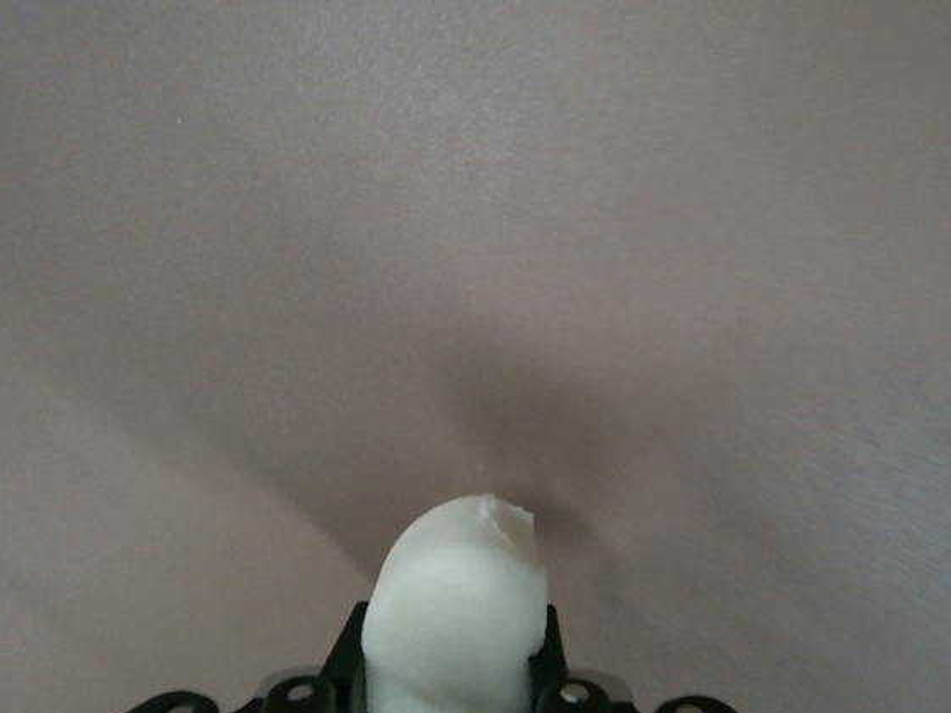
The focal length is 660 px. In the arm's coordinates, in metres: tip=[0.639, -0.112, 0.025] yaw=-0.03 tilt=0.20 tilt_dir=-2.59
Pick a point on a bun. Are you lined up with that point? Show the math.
Bun: pixel (454, 597)
Going straight down, the gripper lands at: (453, 666)
Offset right in the image ≈ 0.008 m
Offset up in the image ≈ 0.033 m
Image right, in the arm's axes = (cos(yaw), sin(yaw)) = (cos(-0.03), sin(-0.03)) = (1.000, -0.030)
Image up, in the arm's axes = (-sin(yaw), cos(yaw)) = (0.030, 1.000)
Move = offset right · image right + offset up · image up = 0.008 · (1.000, -0.030) + 0.033 · (0.030, 1.000) = (0.009, 0.033) m
Target = tip + move = (0.639, -0.112) + (0.009, 0.033) = (0.648, -0.079) m
Distance to move = √(0.009² + 0.033²) = 0.034 m
Lined up (within 0.02 m)? 0.034 ≥ 0.02, so no
